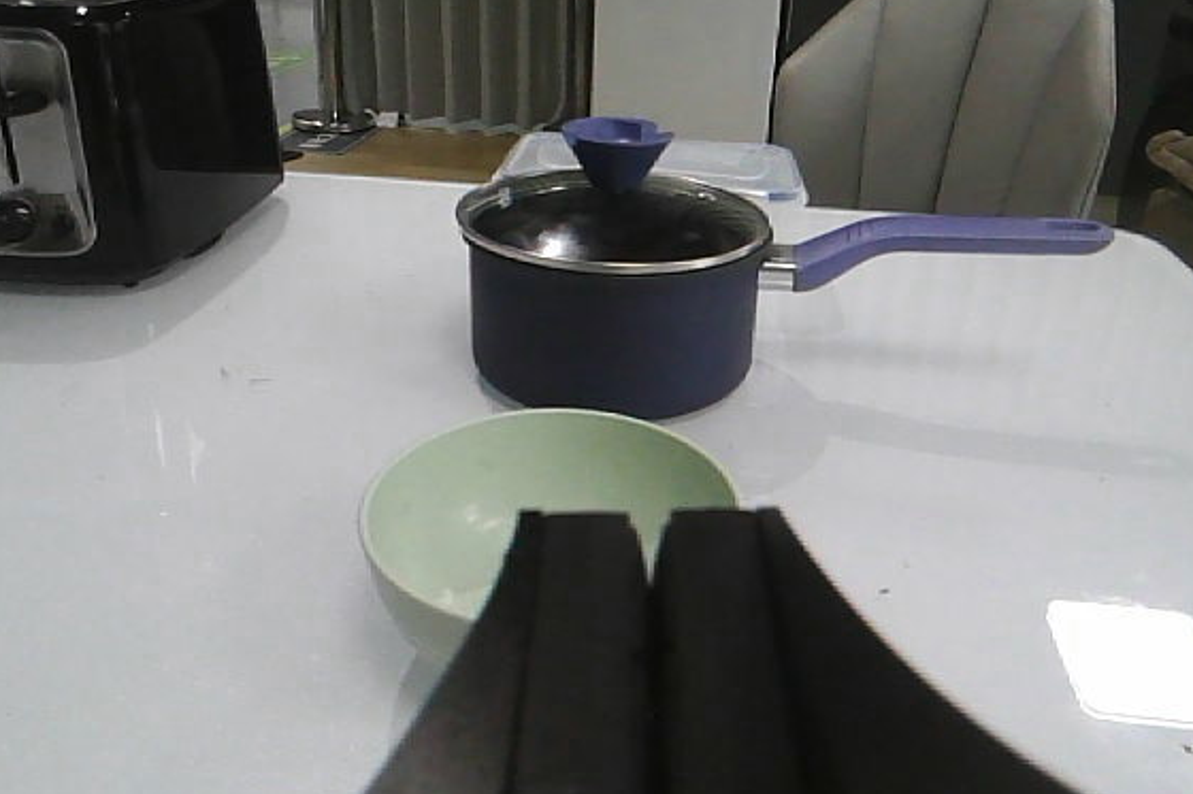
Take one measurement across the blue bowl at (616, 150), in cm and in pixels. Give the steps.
True span ~ 4.0 cm
Opposite edges: (616, 118), (616, 192)
Span in pixels = 192 - 118 = 74 px
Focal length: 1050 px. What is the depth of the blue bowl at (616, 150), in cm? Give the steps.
Distance = focal length * true span / span in pixels = 1050 * 4.0 / 74 = 56.8 cm
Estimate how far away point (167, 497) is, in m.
0.467
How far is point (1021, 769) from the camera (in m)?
0.074
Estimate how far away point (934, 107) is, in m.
1.571
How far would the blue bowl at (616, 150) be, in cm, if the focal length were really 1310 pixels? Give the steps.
Distance = focal length * true span / span in pixels = 1310 * 4.0 / 74 = 70.8 cm
